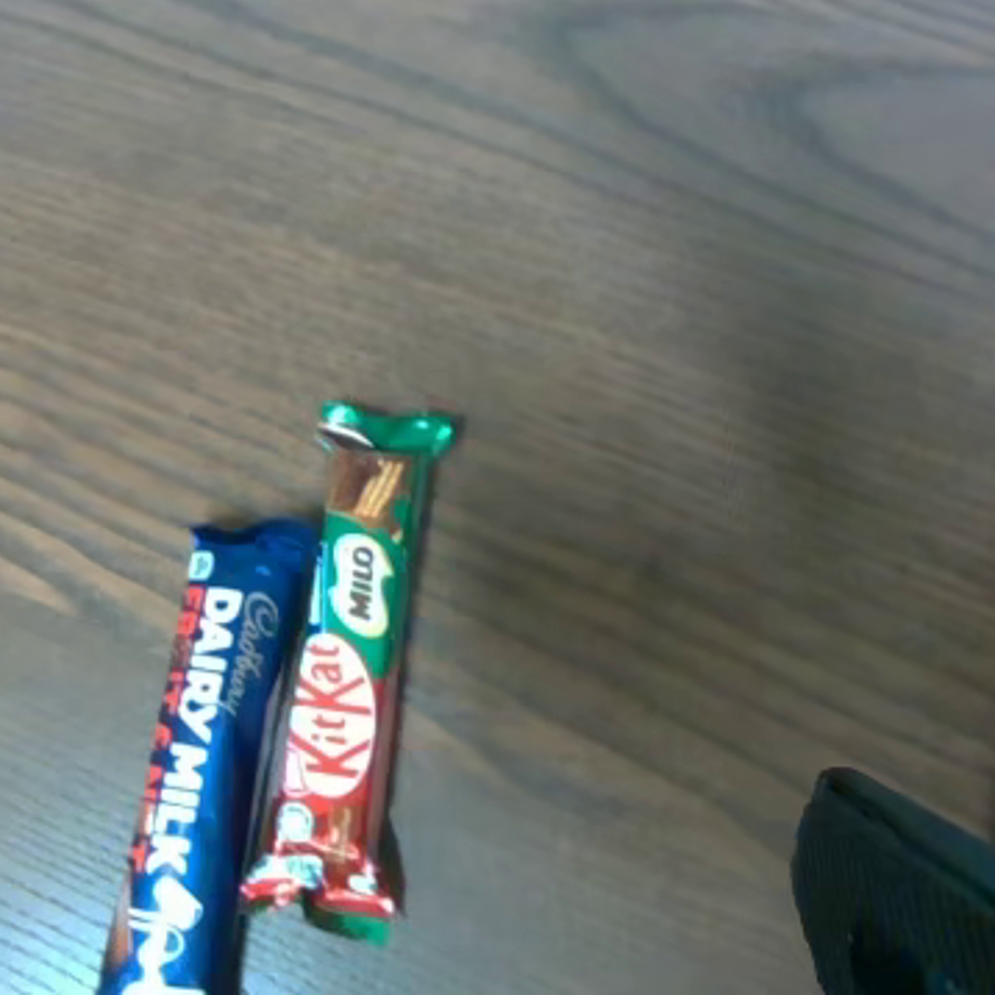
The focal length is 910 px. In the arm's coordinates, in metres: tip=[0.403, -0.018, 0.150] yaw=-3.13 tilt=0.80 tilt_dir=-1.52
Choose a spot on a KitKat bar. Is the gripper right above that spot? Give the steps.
KitKat bar: at (315, 868)
Where the gripper would land: (388, 816)
Offset right in the image ≈ -0.018 m
Offset up in the image ≈ -0.013 m
Image right, in the arm's axes = (cos(yaw), sin(yaw)) = (cos(-3.13), sin(-3.13)) = (-1.000, -0.012)
Image up, in the arm's axes = (-sin(yaw), cos(yaw)) = (0.012, -1.000)
Move = offset right * image right + offset up * image up = -0.018 * (-1.000, -0.012) + (-0.013) * (0.012, -1.000) = (0.018, 0.013) m
Target = tip + move = (0.403, -0.018) + (0.018, 0.013) = (0.421, -0.005) m
Distance to move = sqrt(0.018^2 + 0.013^2) = 0.022 m
Lined up (within 0.02 m)? 0.022 >= 0.02, so no
